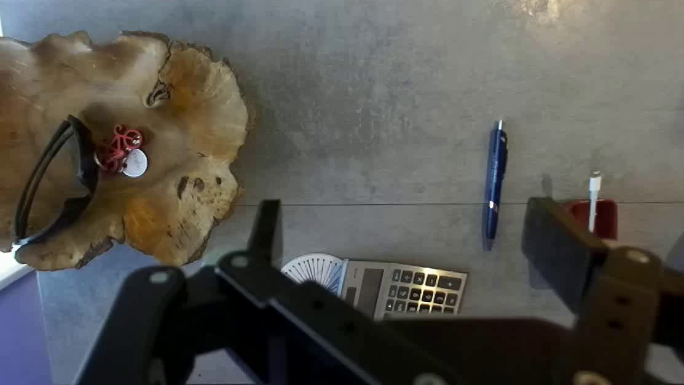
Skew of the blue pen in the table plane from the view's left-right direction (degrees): 87 degrees
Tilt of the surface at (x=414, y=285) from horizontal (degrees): 4 degrees
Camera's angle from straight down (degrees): 15 degrees
